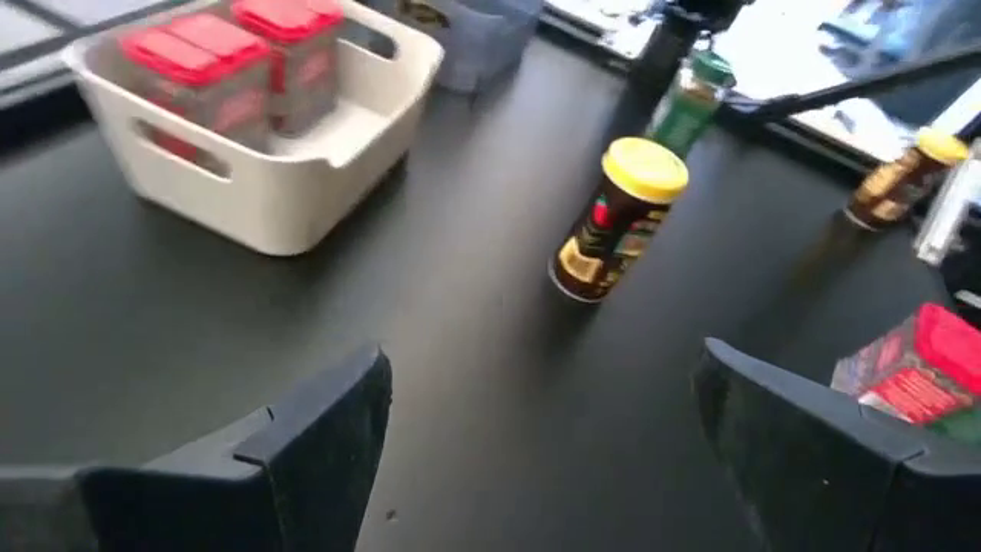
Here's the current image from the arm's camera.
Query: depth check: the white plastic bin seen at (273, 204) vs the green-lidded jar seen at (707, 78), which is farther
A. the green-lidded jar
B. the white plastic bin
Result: A. the green-lidded jar
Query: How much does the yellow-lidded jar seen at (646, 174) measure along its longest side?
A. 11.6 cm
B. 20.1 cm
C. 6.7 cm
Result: A. 11.6 cm
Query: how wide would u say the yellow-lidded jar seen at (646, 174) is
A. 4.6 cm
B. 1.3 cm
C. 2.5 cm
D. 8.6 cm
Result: A. 4.6 cm
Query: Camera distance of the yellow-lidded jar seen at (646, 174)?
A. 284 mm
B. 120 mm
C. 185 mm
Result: A. 284 mm
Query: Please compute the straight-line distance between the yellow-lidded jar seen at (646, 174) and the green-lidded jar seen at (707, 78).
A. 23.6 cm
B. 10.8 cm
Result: A. 23.6 cm
